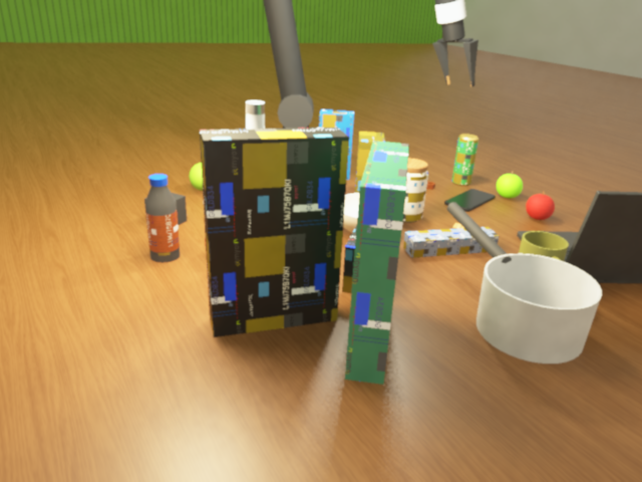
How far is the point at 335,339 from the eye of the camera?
2.643 feet

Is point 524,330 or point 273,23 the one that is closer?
point 524,330

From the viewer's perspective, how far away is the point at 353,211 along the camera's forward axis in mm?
1207

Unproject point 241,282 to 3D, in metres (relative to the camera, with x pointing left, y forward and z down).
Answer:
(0.114, 0.772, 0.060)

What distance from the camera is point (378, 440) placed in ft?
2.066

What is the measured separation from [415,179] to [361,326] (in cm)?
56.6

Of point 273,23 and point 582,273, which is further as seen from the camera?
point 273,23

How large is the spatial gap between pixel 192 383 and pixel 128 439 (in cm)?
10.9

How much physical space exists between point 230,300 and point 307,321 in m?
0.129

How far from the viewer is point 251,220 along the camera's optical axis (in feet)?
2.413

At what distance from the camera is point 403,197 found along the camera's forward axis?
60.3cm

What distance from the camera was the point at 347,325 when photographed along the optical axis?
33.07 inches

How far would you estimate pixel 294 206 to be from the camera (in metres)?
0.745

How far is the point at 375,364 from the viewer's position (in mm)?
706

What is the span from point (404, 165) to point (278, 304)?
0.932ft

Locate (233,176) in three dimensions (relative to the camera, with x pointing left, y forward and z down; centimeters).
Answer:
(11.4, 70.2, -8.4)

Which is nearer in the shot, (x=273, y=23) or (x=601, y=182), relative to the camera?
(x=273, y=23)
